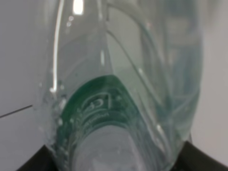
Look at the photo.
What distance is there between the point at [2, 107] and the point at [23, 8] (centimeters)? 15.6 cm
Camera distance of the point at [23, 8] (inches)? 12.6 in
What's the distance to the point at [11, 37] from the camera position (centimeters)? 32.3 cm
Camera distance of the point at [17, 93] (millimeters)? 349 mm
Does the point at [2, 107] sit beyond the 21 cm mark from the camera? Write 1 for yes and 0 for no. 1
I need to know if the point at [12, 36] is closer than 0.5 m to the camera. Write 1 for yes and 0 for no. 1
